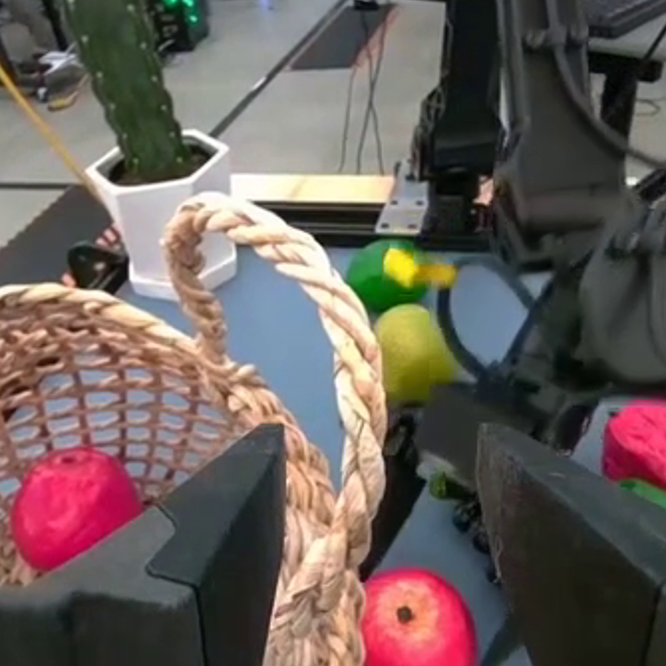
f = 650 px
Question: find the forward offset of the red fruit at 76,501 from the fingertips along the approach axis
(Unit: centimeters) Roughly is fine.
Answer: About 24 centimeters.

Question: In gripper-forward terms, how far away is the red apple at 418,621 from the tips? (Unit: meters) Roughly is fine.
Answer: About 0.17 meters.

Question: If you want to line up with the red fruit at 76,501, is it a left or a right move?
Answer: Left.

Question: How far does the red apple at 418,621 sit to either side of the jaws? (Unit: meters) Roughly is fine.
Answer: Right: 0.04 meters.

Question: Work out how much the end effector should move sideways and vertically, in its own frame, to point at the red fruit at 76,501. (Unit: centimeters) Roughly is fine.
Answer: Left: 16 centimeters / down: 17 centimeters.

